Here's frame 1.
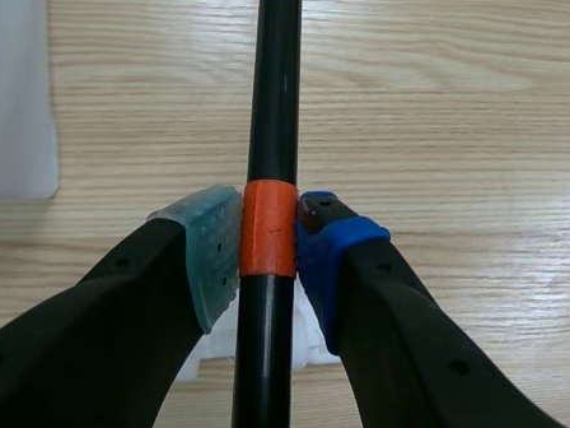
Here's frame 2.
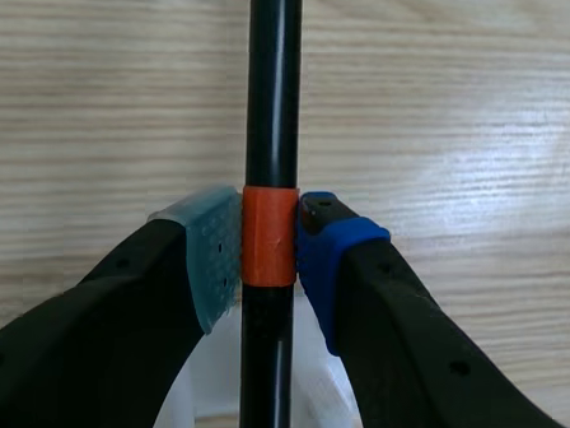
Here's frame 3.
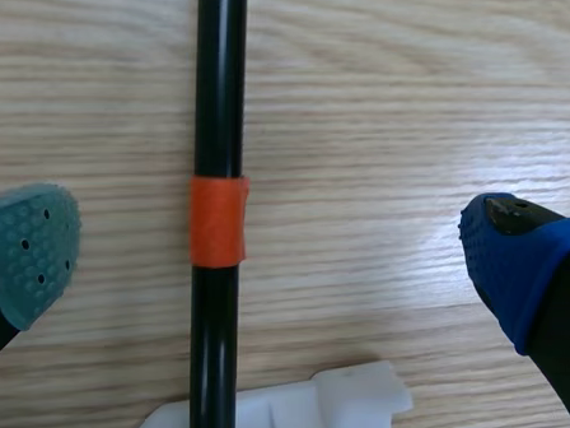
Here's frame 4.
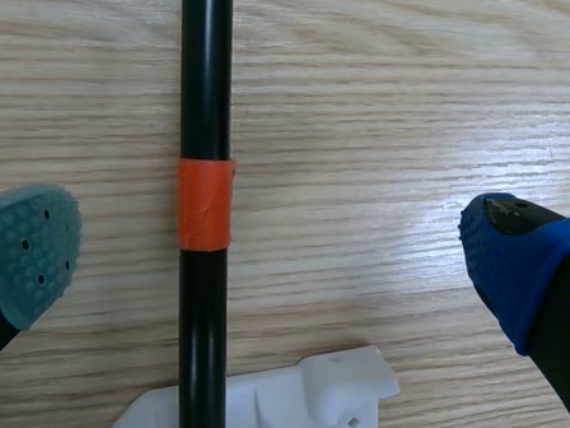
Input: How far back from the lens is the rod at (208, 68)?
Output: Approx. 123 mm
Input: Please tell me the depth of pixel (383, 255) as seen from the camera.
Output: Approx. 168 mm
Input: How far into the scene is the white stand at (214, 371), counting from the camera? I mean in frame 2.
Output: Approx. 188 mm
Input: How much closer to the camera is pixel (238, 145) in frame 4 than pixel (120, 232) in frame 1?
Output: 109 mm
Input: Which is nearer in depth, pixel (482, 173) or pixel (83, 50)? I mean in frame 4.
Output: Pixel (83, 50)
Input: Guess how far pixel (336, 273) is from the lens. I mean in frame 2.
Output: Approx. 96 mm
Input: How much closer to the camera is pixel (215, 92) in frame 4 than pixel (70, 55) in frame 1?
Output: 125 mm
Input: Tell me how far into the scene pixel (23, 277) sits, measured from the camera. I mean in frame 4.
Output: Approx. 96 mm
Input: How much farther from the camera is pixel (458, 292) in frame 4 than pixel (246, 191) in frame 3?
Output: 42 mm
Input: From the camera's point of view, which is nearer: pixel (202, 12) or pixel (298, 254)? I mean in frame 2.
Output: Pixel (298, 254)
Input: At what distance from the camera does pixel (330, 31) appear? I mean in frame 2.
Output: Approx. 163 mm
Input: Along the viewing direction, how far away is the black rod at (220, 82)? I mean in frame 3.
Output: Approx. 129 mm
